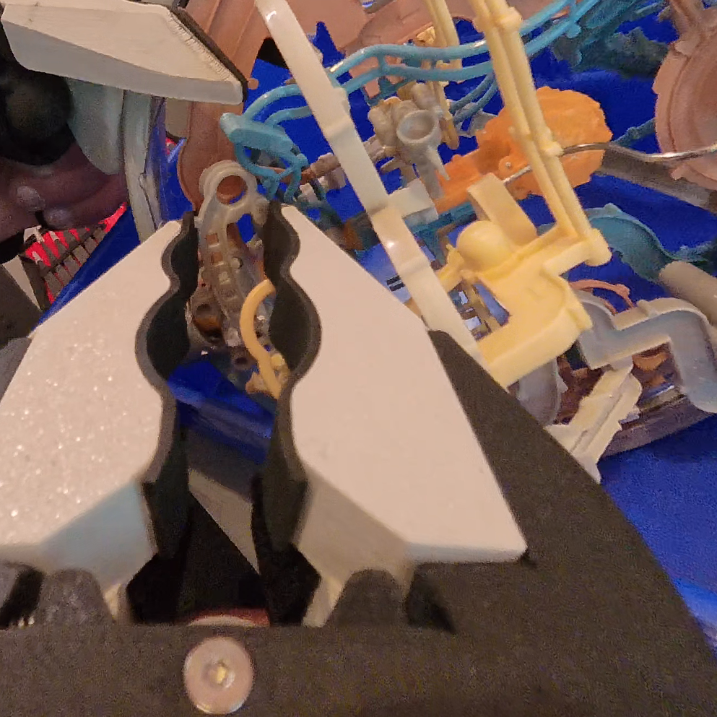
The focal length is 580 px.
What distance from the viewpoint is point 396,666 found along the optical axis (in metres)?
0.06

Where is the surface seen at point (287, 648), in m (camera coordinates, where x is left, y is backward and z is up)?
(0.007, -0.055, -0.025)

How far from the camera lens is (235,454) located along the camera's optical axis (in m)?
0.28

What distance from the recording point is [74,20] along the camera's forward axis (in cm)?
11.8

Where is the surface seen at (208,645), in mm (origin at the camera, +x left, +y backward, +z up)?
(14, -54, -25)

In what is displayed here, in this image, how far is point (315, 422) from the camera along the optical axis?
0.08 metres

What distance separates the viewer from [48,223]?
216 millimetres

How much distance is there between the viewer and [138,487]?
2.68 inches

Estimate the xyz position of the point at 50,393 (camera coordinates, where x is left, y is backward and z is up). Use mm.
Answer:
(44, -75, -5)

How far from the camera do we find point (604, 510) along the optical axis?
0.260 ft

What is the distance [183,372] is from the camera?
0.25m

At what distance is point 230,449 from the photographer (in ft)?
0.92
